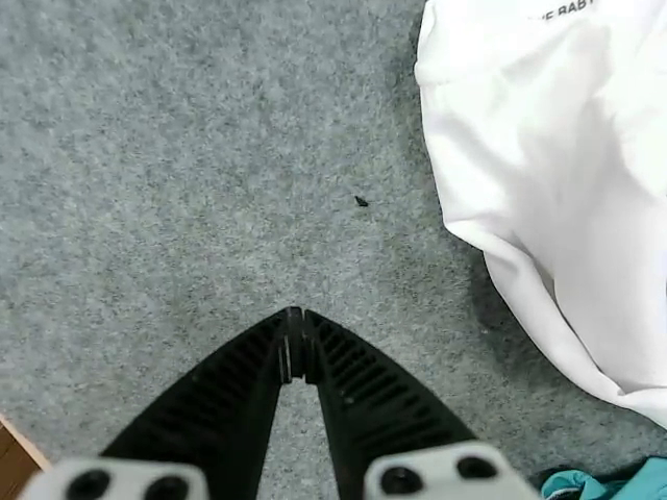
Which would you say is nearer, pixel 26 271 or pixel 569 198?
pixel 569 198

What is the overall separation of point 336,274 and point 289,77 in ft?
0.28

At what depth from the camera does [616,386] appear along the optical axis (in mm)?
189

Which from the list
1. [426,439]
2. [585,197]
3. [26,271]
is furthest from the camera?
[26,271]

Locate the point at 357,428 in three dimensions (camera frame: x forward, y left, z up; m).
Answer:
(0.087, -0.007, -0.034)

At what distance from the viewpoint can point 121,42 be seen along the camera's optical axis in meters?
0.17

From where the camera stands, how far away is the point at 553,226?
0.18 m

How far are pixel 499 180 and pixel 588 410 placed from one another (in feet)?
0.50

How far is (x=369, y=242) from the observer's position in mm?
208

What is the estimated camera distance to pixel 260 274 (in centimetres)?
21.3

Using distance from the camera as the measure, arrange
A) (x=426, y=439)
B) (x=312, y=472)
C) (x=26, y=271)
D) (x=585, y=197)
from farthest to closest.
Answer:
(x=312, y=472) → (x=26, y=271) → (x=585, y=197) → (x=426, y=439)

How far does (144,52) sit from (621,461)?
315mm

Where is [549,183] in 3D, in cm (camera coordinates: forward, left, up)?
(16.8, -8.1, 2.1)

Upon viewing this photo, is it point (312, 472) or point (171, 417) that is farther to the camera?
point (312, 472)

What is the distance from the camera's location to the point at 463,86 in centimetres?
16.4

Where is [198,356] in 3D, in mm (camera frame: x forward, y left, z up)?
(231, 59, -55)

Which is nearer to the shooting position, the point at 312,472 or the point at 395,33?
the point at 395,33

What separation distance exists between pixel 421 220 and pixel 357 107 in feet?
0.18

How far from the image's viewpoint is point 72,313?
219 millimetres

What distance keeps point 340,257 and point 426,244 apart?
39 millimetres

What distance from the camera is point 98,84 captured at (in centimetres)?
18.0

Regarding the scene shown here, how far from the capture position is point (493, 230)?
0.632ft

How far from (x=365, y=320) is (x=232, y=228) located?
0.08 m
